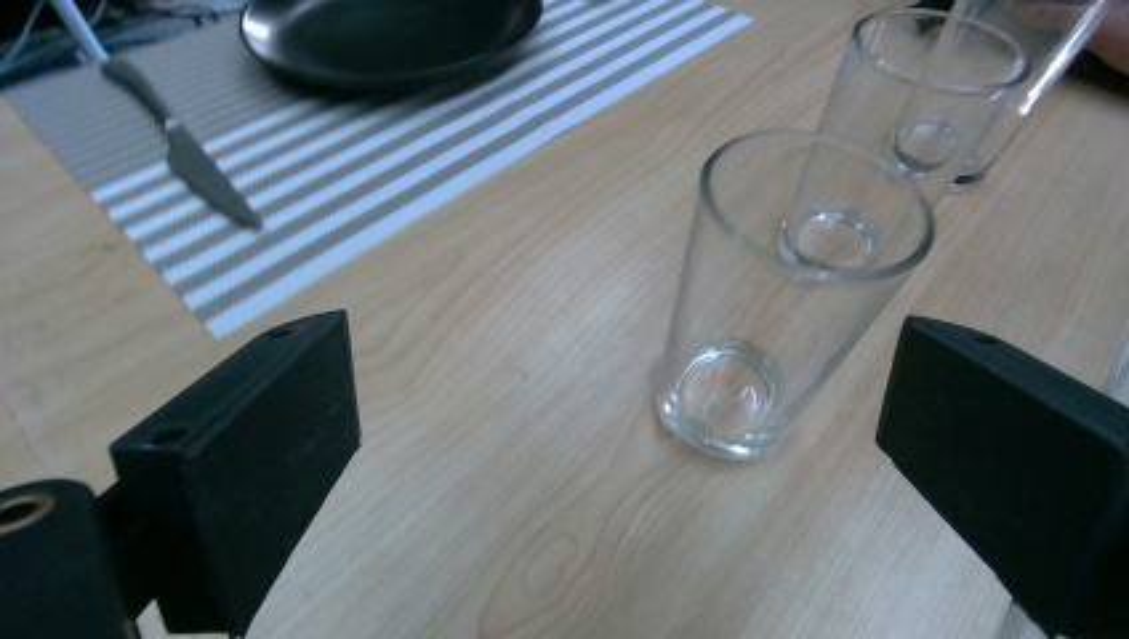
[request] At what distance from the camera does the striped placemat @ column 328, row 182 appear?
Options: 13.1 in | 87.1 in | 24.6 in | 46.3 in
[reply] 13.1 in
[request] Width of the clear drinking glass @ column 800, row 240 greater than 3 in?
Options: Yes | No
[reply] No
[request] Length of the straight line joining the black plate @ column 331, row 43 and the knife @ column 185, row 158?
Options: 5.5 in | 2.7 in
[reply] 5.5 in
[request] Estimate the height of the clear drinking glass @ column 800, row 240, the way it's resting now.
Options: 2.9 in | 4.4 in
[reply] 4.4 in
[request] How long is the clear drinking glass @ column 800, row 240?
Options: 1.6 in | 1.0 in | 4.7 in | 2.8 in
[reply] 4.7 in
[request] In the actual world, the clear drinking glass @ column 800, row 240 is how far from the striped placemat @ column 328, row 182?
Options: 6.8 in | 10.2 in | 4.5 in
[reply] 10.2 in
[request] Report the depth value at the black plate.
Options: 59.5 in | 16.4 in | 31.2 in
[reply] 16.4 in
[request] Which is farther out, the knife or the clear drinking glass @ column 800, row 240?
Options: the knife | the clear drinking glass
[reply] the knife
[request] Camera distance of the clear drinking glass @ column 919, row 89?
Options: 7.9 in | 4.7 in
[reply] 7.9 in
